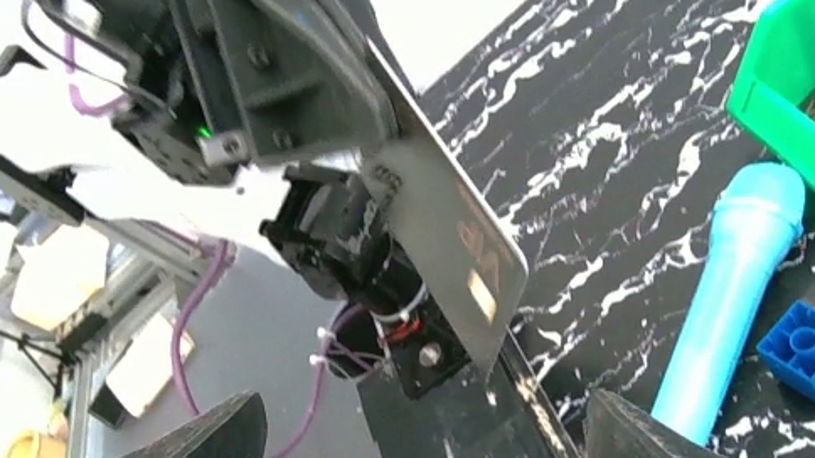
Prompt: Which way should the gripper drift, left or right, to steer clear of the cyan toy microphone?
Response: left

Prompt: If a hook dragged the cyan toy microphone horizontally until it lined up with the picture's centre, would it move right or left?
Response: left

Prompt: Which edge of the blue toy brick at 812,352, right or left as the camera sees it, should a person grab to hold it at the end farthest from the gripper?
Response: right

Prompt: If the gripper swept sideways toward the blue toy brick at 812,352, which of its sides, right or left, would the gripper reach last, as seen from the camera?
Response: right

Prompt: If a scanner read this picture from top to bottom, which of the blue toy brick at 812,352 or the cyan toy microphone would get scanned last?
Response: the blue toy brick

